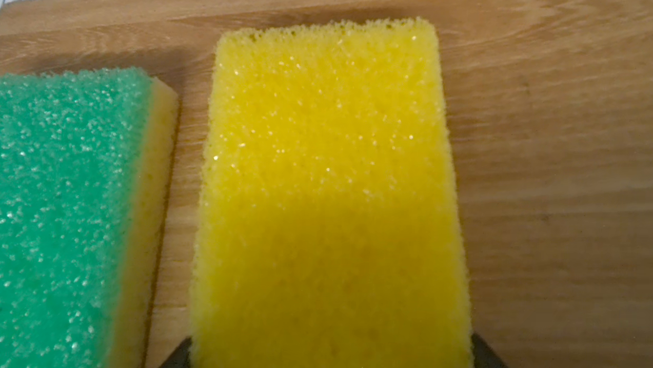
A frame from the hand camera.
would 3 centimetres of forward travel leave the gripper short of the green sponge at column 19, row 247 No
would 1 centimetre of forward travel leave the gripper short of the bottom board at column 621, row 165 Yes
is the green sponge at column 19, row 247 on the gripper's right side No
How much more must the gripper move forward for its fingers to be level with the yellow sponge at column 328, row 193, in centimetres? 1.6
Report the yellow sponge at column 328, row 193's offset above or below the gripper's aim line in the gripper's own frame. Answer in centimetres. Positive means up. +3.6
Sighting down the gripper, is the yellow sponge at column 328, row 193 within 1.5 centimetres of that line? No
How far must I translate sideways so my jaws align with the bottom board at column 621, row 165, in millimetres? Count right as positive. +89
